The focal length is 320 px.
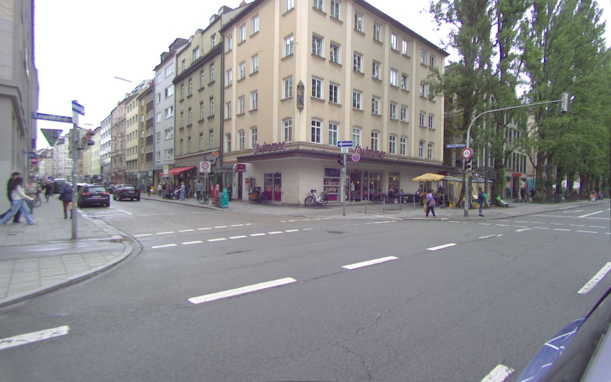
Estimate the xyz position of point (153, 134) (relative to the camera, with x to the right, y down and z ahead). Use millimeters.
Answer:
(-22692, -7754, 48481)

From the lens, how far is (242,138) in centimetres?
2820

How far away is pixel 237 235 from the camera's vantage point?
962 centimetres

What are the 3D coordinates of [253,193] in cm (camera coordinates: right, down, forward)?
(-377, 42, 2475)

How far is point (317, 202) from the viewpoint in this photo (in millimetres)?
22688

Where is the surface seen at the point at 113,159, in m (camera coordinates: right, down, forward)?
(-44.34, -6.42, 74.36)

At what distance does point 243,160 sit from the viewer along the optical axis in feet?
81.8

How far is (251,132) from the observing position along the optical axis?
2697cm

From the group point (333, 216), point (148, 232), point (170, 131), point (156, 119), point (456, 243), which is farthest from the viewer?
point (156, 119)

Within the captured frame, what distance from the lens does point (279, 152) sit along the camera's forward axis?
69.3 ft

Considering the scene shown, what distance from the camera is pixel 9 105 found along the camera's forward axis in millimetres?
12378

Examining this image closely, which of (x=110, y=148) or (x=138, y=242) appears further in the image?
(x=110, y=148)

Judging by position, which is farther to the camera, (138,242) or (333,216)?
(333,216)

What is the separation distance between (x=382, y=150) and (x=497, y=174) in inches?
422

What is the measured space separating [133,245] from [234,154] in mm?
21351

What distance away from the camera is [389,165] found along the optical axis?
28.4m

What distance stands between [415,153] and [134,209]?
25.1 metres

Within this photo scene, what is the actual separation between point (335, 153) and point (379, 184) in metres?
7.82

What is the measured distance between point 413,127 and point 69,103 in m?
28.4

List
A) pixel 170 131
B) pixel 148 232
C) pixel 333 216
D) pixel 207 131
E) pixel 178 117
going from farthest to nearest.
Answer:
pixel 170 131
pixel 178 117
pixel 207 131
pixel 333 216
pixel 148 232

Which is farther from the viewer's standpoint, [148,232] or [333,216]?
[333,216]

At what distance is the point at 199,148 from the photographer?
35.2 meters

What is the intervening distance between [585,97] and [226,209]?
48667 millimetres
